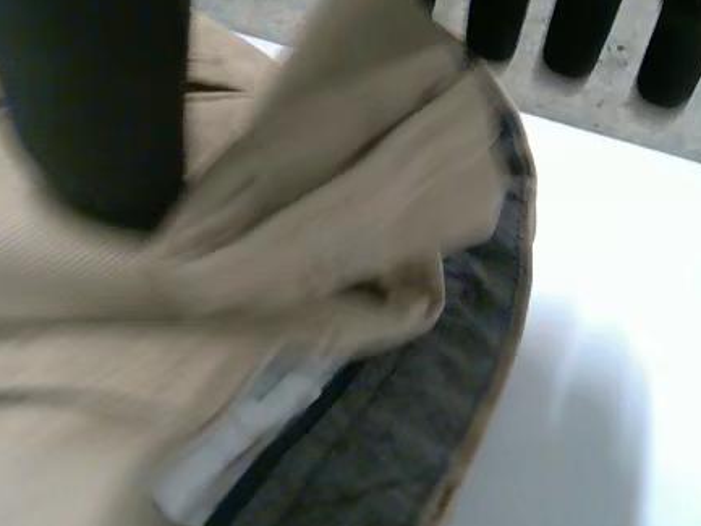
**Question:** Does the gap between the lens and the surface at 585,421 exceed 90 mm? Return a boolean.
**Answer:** true

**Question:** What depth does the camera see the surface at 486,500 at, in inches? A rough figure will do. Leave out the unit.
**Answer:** 7

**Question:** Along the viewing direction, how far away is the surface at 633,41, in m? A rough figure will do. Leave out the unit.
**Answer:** 0.52

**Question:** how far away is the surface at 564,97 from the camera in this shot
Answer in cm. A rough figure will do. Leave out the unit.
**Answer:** 56

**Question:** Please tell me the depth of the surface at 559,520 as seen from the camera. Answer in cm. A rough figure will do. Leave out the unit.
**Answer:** 17

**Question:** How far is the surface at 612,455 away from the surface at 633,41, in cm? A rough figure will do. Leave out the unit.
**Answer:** 44

